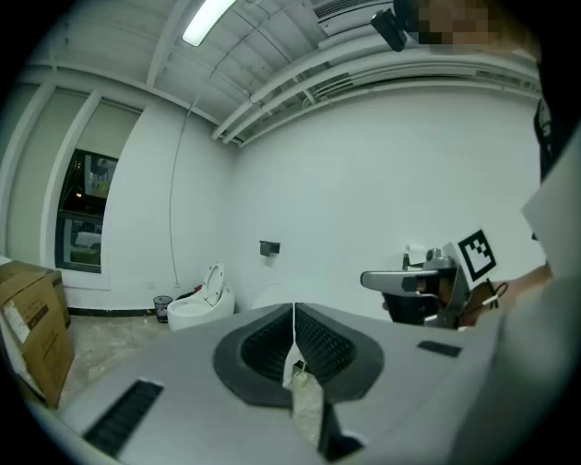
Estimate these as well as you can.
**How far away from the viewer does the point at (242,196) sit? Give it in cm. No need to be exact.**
180 cm.

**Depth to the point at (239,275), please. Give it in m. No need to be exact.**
1.62 m.

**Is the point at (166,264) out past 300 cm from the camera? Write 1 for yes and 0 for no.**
0

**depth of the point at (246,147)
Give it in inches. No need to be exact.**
78 in.

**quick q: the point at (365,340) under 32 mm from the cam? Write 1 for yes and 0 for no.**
0

